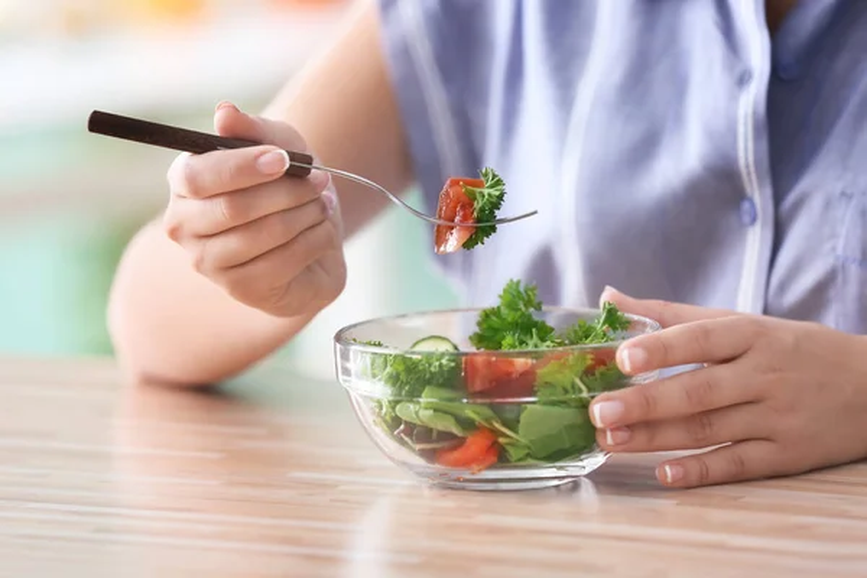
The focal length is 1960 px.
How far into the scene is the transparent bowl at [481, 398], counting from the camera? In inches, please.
about 32.3 in
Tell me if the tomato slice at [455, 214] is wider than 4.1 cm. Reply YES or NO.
NO
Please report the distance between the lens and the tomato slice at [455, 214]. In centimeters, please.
about 92.1 cm
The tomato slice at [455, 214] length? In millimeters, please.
about 36 mm
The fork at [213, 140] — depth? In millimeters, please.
about 891 mm
